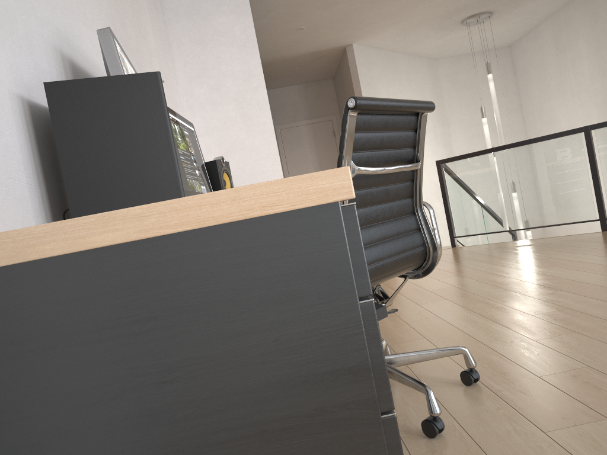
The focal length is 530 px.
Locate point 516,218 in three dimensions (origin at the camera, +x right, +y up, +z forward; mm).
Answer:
(2210, 96, 5467)

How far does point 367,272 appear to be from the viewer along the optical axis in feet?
2.22

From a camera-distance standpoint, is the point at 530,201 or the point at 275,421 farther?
the point at 530,201

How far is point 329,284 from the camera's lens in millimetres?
666

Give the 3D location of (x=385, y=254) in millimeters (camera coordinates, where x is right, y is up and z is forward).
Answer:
(260, -85, 1666)

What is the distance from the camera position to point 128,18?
2432 mm

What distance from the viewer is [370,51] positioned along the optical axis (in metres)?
6.94

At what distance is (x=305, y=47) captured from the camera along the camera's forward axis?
6460 millimetres

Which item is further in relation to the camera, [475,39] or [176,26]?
[475,39]

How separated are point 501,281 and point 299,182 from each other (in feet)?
10.4

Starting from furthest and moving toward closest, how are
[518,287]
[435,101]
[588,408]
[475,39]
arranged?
[435,101] > [475,39] > [518,287] > [588,408]

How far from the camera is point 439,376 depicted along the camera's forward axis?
1.98m

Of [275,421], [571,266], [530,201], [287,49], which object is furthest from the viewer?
[287,49]

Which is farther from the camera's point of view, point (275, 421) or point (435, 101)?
point (435, 101)

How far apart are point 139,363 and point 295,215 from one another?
268mm

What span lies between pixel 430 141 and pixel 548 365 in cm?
631

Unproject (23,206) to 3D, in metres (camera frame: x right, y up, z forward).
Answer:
(-0.56, 0.04, 1.05)

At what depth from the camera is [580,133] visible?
4957 mm

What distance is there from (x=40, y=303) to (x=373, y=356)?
0.42 m

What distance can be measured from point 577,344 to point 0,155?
2.03 metres

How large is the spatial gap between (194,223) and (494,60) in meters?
8.77

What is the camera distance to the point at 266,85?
25.9 ft

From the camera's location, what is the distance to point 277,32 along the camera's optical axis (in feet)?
18.9
